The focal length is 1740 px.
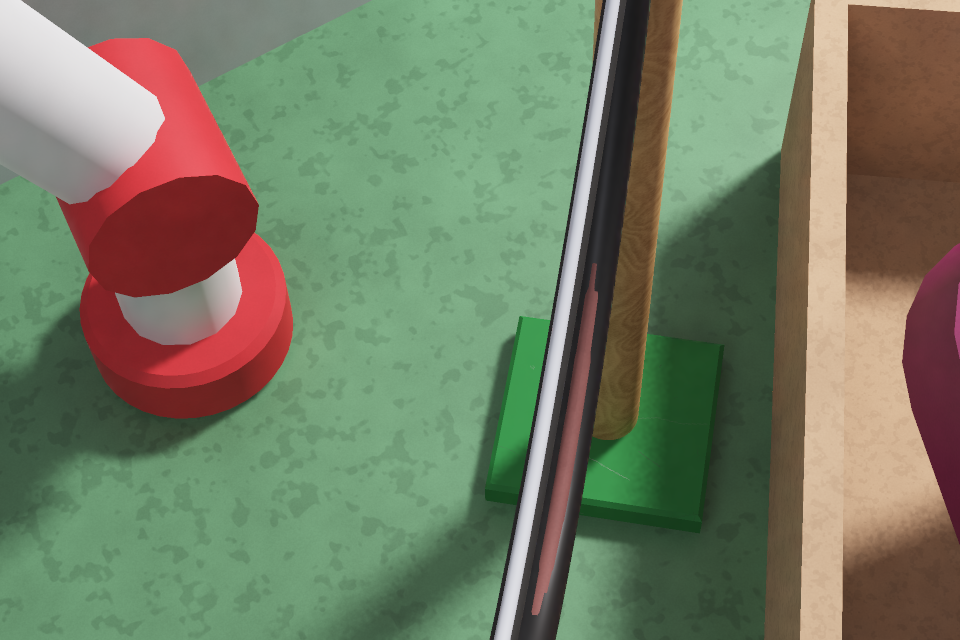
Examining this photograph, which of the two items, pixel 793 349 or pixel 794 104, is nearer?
pixel 793 349

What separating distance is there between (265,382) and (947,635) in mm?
310

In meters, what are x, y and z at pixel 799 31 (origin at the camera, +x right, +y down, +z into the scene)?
(0.162, -0.146, 0.880)

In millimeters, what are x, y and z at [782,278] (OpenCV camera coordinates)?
(134, -18, 771)

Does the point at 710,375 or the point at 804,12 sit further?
the point at 804,12

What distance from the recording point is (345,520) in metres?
0.743

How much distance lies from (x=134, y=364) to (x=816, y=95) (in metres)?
0.308

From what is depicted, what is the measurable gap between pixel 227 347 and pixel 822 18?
0.945 feet

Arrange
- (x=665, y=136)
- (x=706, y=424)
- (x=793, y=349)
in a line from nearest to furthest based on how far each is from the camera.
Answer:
1. (x=665, y=136)
2. (x=793, y=349)
3. (x=706, y=424)

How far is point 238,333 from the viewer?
75.2 centimetres

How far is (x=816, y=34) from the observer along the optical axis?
722 mm

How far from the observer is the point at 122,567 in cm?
73.4

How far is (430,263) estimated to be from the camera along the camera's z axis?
0.811m

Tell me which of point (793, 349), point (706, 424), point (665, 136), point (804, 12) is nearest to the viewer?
point (665, 136)

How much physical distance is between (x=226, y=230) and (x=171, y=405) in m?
0.112

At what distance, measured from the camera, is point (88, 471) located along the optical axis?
29.85 inches

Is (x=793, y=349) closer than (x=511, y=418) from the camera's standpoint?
Yes

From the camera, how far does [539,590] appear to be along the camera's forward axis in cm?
45.6

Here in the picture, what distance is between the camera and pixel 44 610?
0.725 m

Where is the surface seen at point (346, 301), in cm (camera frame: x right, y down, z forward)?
(-6.2, -0.9, 80.1)

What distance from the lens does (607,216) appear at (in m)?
0.495

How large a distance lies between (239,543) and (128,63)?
0.683 ft

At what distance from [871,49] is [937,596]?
0.235m
